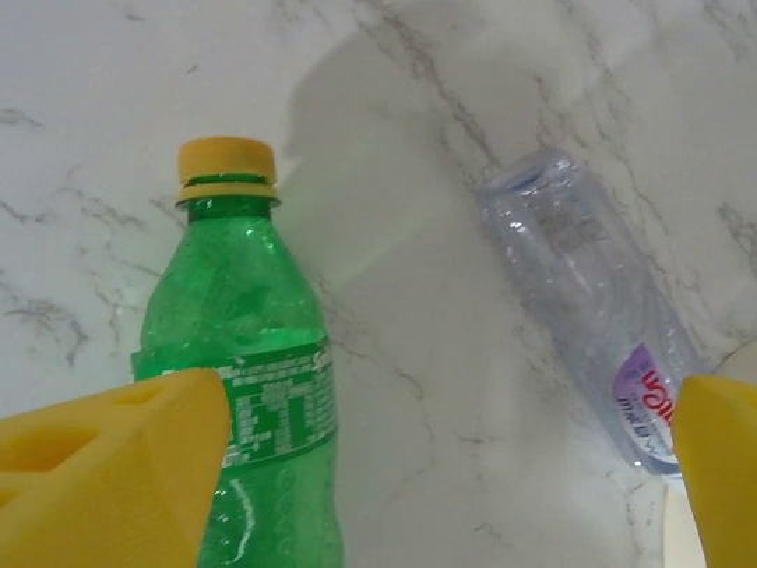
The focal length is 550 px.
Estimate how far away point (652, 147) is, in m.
0.317
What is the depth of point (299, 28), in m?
0.223
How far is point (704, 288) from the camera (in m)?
0.331
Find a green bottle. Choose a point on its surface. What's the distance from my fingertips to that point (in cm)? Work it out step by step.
Where the fingertips would meet: pixel (450, 401), depth ≈ 9.5 cm
Green bottle: pixel (233, 309), depth ≈ 15.7 cm
Forward = object depth - fingertip depth = 15.7 - 9.5 = 6.2 cm
Right of the fingertips ≈ -6.2 cm
Down from the fingertips ≈ -0.7 cm
Distance = √(forward² + right² + down²) = √(6.2² + (-6.2)² + (-0.7)²) = 8.8 cm
